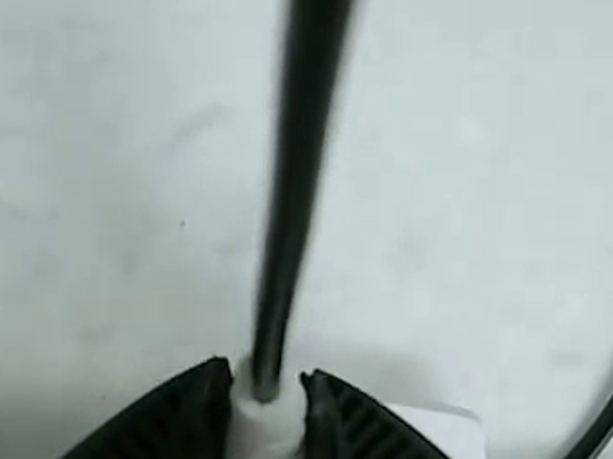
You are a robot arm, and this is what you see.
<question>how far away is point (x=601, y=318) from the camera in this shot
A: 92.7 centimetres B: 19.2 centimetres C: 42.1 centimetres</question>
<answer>B</answer>
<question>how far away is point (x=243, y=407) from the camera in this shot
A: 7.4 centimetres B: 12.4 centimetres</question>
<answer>B</answer>
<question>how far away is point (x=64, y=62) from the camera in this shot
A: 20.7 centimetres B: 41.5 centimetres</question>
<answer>A</answer>
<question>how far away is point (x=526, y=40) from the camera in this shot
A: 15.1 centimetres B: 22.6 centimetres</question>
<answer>B</answer>
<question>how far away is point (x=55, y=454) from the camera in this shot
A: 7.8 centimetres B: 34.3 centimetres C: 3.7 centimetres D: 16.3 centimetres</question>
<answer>D</answer>
